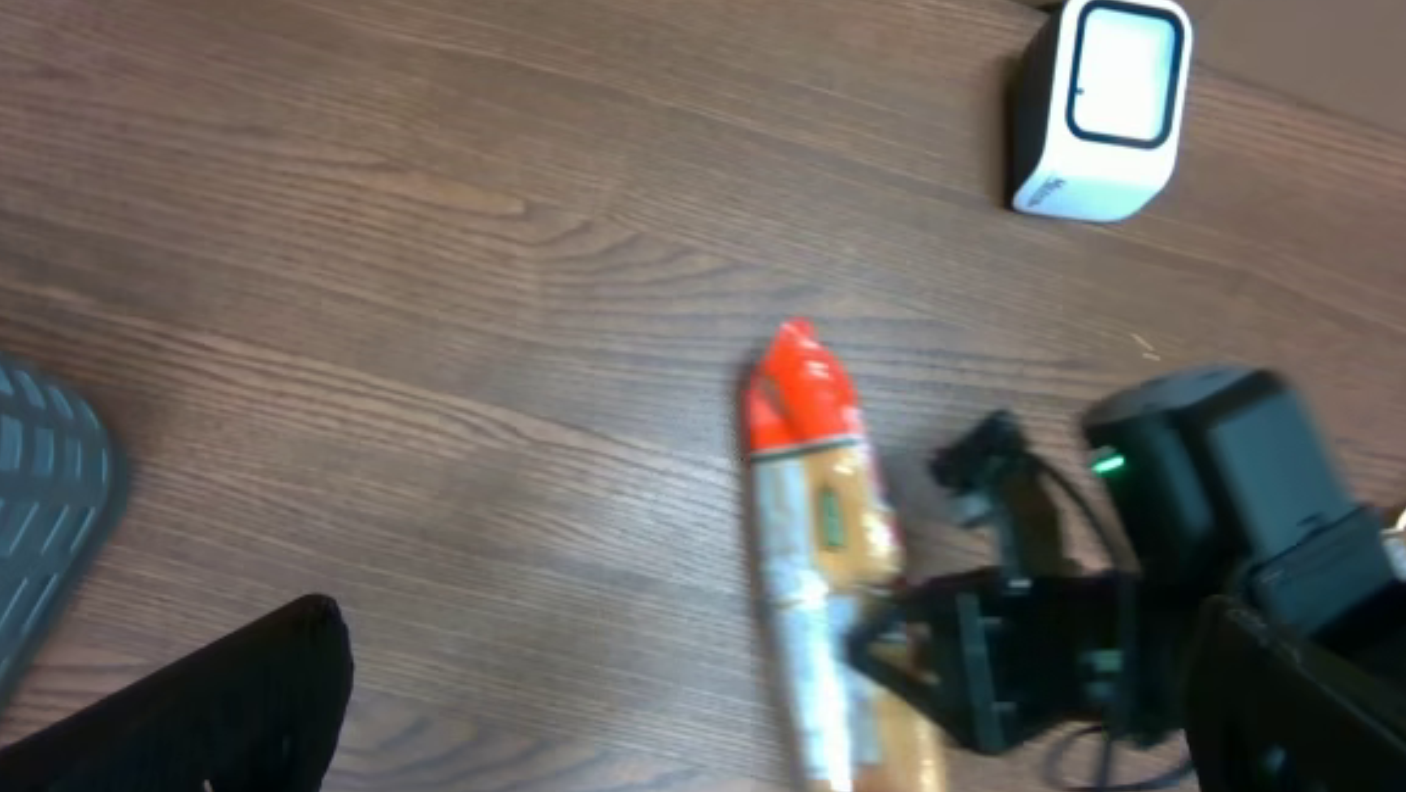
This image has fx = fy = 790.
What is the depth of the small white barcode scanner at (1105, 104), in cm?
48.0
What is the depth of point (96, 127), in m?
0.430
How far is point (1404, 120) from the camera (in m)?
0.603
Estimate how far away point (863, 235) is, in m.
0.505
